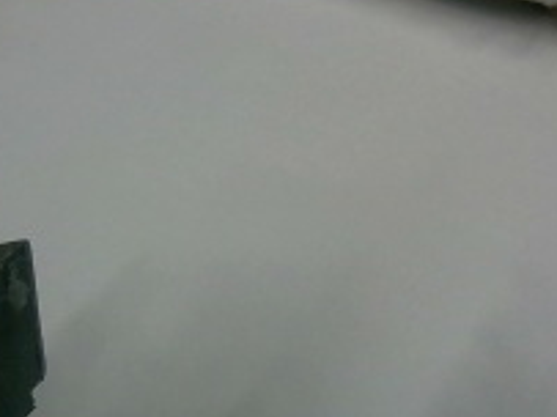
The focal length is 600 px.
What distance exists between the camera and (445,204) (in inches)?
6.29

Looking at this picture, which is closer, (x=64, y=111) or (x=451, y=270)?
(x=451, y=270)

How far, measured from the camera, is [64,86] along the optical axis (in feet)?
0.636

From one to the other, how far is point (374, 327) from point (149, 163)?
7.9 centimetres

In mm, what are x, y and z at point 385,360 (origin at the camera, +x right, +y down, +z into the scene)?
(23, 33, 128)

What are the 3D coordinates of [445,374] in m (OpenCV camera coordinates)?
(0.036, 0.036, 0.126)

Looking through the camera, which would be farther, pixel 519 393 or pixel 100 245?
pixel 100 245

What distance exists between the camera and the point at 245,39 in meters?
0.212

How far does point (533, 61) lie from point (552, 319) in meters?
0.104

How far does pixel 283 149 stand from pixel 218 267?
45mm

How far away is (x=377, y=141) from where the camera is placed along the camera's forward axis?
6.94 inches

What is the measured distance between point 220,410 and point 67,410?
0.105ft

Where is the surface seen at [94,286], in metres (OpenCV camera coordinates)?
(-0.044, 0.019, 0.142)

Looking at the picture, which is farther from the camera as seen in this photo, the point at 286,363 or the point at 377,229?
the point at 377,229

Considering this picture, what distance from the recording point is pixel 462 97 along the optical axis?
0.190 metres

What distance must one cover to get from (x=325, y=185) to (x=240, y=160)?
0.026m

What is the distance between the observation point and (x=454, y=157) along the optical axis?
172 millimetres

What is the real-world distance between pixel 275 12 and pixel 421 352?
14.4cm

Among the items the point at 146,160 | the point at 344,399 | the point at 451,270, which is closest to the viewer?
the point at 344,399

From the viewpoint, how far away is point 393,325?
5.29 inches

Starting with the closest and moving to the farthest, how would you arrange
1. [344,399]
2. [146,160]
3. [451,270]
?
[344,399]
[451,270]
[146,160]

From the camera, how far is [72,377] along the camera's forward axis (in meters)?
0.126

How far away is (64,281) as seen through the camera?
14.3cm
